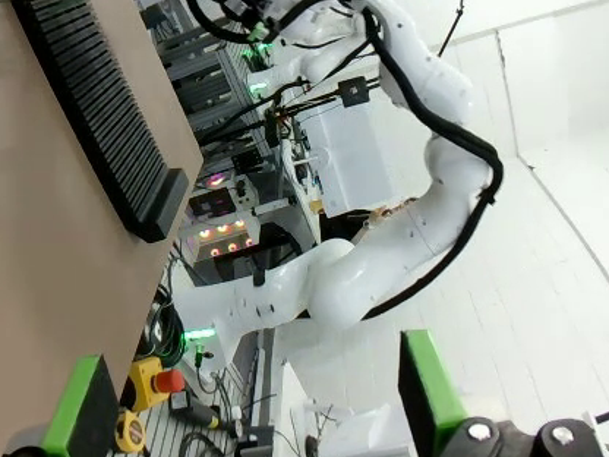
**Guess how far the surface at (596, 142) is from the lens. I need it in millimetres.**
About 4451 millimetres from the camera.

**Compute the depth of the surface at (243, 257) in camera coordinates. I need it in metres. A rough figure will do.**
Roughly 3.23 metres.

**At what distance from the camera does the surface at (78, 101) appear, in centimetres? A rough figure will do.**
61 centimetres or so.

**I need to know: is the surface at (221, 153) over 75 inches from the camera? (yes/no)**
Yes

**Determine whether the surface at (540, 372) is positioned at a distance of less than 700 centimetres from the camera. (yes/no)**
Yes

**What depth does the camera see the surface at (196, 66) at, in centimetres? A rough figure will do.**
Looks like 259 centimetres.

